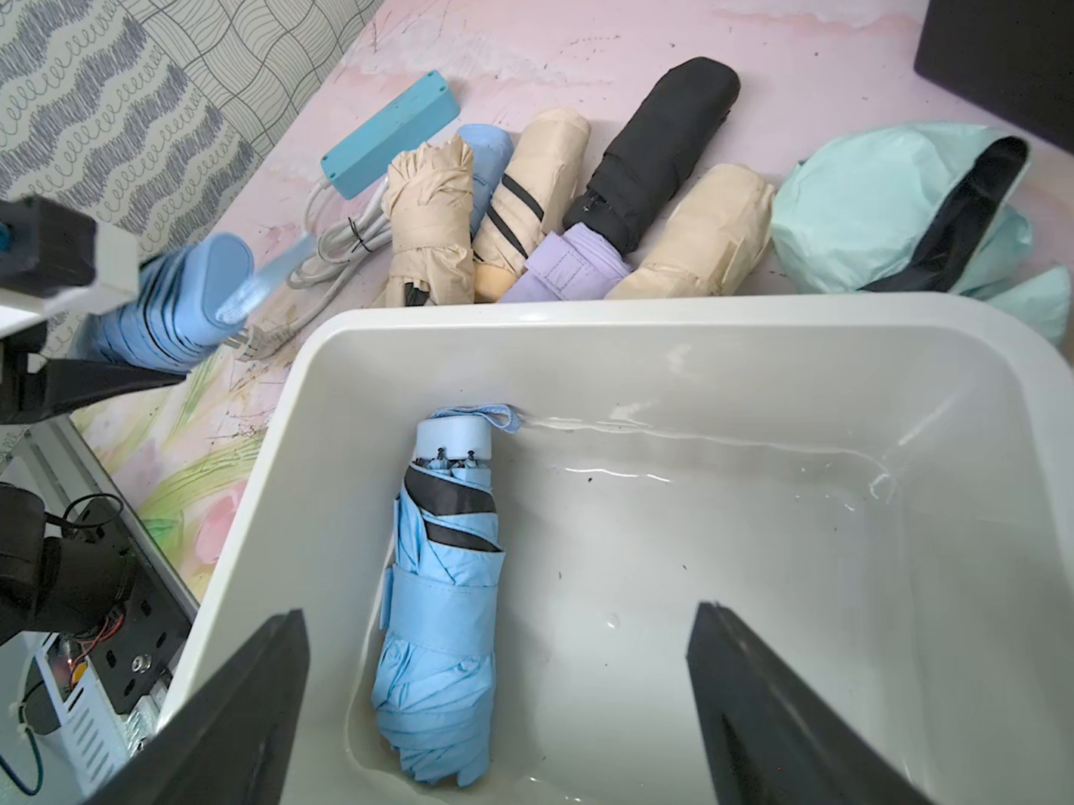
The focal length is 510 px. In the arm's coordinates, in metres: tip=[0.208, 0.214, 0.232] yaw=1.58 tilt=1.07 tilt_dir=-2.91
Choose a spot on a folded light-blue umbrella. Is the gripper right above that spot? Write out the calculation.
Folded light-blue umbrella: at (439, 612)
Spot straight below the gripper: (647, 677)
Offset right in the picture ≈ -0.094 m
Offset up in the picture ≈ 0.025 m
Picture right, in the arm's axes = (cos(yaw), sin(yaw)) = (cos(1.58), sin(1.58)) = (-0.009, 1.000)
Picture up, in the arm's axes = (-sin(yaw), cos(yaw)) = (-1.000, -0.009)
Move = offset right × picture right + offset up × picture up = -0.094 × (-0.009, 1.000) + 0.025 × (-1.000, -0.009) = (-0.024, -0.094) m
New position = tip + move = (0.208, 0.214) + (-0.024, -0.094) = (0.184, 0.120) m
Length of the move = √((-0.024)² + (-0.094)²) = 0.097 m
Lined up (within 0.02 m)? 0.097 ≥ 0.02, so no
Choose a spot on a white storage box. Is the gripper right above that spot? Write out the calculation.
White storage box: at (637, 309)
Spot straight below the gripper: (647, 677)
Offset right in the picture ≈ 0.031 m
Offset up in the picture ≈ 0.112 m
Picture right, in the arm's axes = (cos(yaw), sin(yaw)) = (cos(1.58), sin(1.58)) = (-0.009, 1.000)
Picture up, in the arm's axes = (-sin(yaw), cos(yaw)) = (-1.000, -0.009)
Move = offset right × picture right + offset up × picture up = 0.031 × (-0.009, 1.000) + 0.112 × (-1.000, -0.009) = (-0.112, 0.030) m
New position = tip + move = (0.208, 0.214) + (-0.112, 0.030) = (0.096, 0.244) m
Length of the move = √((-0.112)² + 0.030²) = 0.116 m
Lined up (within 0.02 m)? 0.116 ≥ 0.02, so no
